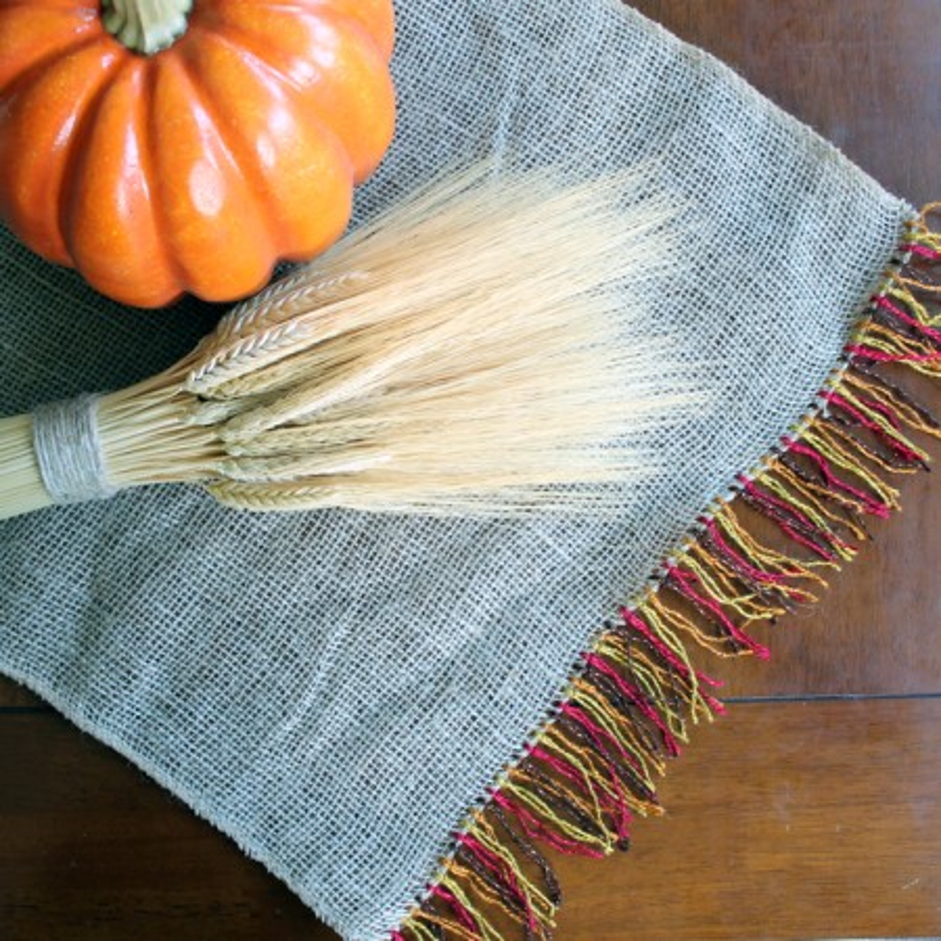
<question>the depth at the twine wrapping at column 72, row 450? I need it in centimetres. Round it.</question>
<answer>about 69 centimetres</answer>
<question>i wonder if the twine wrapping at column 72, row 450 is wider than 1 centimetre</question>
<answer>yes</answer>
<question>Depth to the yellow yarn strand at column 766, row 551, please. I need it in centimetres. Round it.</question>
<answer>about 77 centimetres</answer>
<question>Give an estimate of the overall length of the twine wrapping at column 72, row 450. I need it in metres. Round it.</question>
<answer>about 0.04 metres</answer>
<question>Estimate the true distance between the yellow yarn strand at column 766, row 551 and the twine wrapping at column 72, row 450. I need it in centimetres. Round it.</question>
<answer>about 28 centimetres</answer>
